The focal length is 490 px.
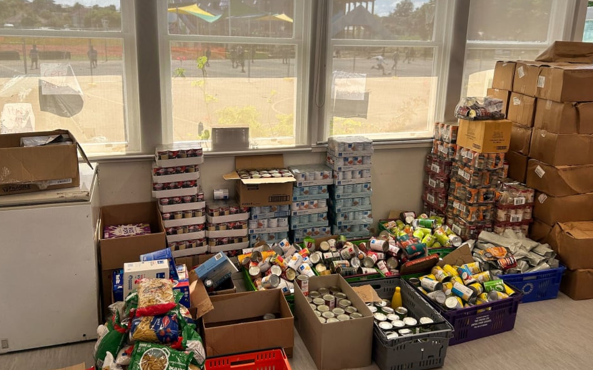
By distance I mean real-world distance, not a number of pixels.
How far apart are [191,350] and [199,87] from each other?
7.28ft

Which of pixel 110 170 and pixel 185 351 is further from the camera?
pixel 110 170

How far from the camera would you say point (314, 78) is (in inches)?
159

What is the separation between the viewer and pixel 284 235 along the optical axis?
158 inches

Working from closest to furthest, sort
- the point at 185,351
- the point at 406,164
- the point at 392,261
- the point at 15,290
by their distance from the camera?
the point at 185,351
the point at 15,290
the point at 392,261
the point at 406,164

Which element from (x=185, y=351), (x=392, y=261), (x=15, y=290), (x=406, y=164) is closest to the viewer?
(x=185, y=351)

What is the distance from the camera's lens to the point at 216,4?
12.2ft

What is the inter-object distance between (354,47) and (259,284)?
84.9 inches

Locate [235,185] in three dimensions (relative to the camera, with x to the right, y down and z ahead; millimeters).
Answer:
(-503, 5, 4040)

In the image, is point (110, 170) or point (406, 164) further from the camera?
point (406, 164)

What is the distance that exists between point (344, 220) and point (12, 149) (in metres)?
2.51

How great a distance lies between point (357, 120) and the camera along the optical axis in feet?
14.2

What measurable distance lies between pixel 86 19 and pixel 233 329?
2400 millimetres

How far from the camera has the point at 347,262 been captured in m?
3.54

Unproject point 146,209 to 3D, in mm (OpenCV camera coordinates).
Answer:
(-1162, 188, 3778)

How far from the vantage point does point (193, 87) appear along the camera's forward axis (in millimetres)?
3804

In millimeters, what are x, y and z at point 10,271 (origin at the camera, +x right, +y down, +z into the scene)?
(-1592, 484, 2715)

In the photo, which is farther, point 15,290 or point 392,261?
point 392,261

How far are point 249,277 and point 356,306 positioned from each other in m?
0.79

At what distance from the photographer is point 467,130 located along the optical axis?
12.9 ft

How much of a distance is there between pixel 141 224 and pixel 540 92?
327cm

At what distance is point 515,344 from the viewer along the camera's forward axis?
10.1 ft

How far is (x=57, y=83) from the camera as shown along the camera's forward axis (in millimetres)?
3494
